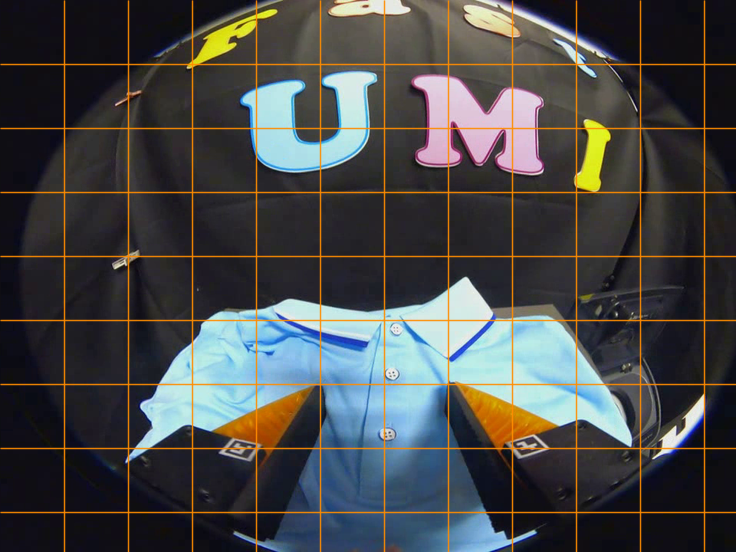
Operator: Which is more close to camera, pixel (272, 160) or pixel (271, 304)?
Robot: Pixel (272, 160).
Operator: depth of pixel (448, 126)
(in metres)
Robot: 0.466 m.
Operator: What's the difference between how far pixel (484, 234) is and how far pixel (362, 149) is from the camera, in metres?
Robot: 0.123 m.
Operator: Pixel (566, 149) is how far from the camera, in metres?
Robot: 0.441 m.
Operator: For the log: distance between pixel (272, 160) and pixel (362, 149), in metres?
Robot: 0.219 m.
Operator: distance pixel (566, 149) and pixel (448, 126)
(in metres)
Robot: 0.384 m.
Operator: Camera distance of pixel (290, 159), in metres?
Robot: 0.508 m.
